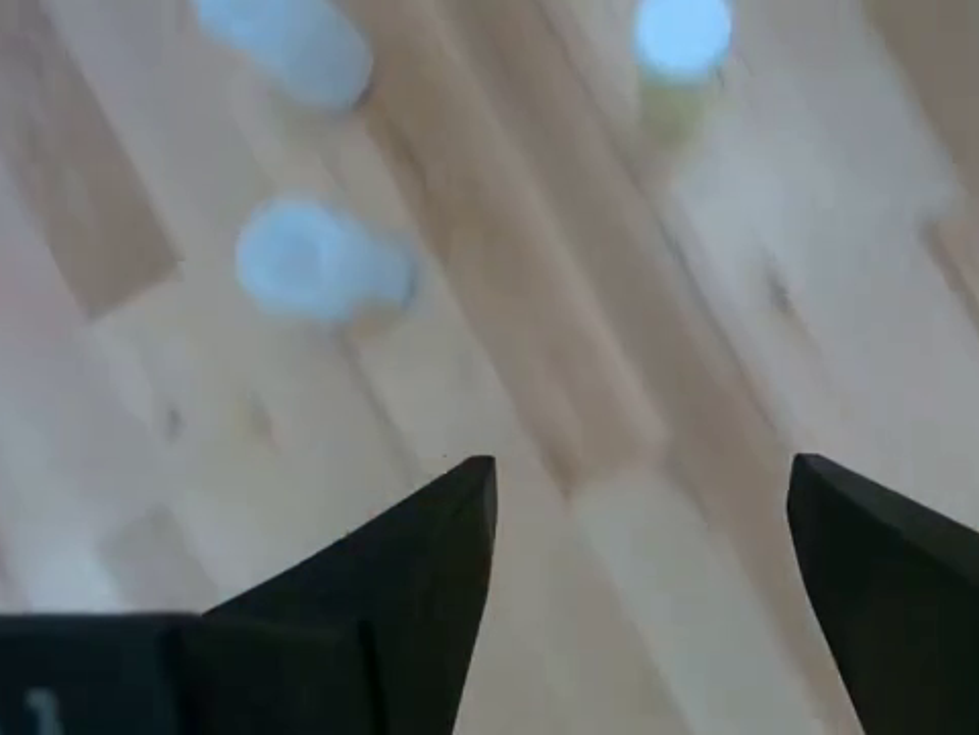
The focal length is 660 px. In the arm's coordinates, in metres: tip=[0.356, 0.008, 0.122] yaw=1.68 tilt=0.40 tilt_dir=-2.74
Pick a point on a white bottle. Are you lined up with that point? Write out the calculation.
White bottle: at (321, 274)
Going straight down, the gripper lands at: (659, 431)
Offset right in the picture ≈ -0.094 m
Offset up in the picture ≈ 0.048 m
Picture right, in the arm's axes = (cos(yaw), sin(yaw)) = (cos(1.68), sin(1.68)) = (-0.109, 0.994)
Picture up, in the arm's axes = (-sin(yaw), cos(yaw)) = (-0.994, -0.109)
Move = offset right × picture right + offset up × picture up = -0.094 × (-0.109, 0.994) + 0.048 × (-0.994, -0.109) = (-0.037, -0.099) m
Target = tip + move = (0.356, 0.008) + (-0.037, -0.099) = (0.319, -0.091) m
Length of the move = √((-0.037)² + (-0.099)²) = 0.106 m
Lined up (within 0.02 m)? 0.106 ≥ 0.02, so no
